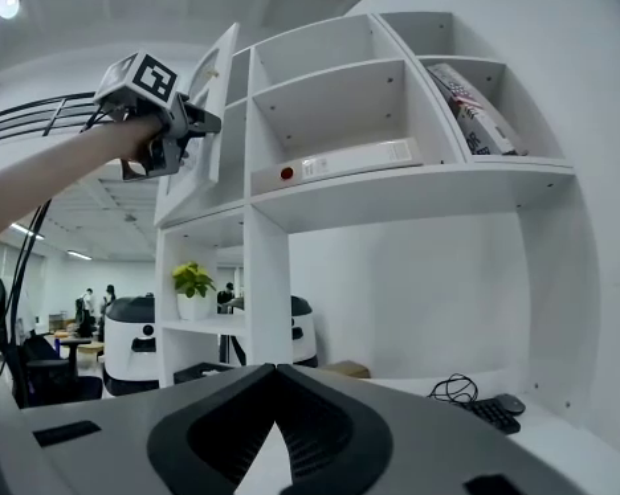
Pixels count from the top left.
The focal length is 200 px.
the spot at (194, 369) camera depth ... 43cm
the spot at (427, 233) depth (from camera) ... 81cm
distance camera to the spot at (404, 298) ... 87cm
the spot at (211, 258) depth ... 61cm
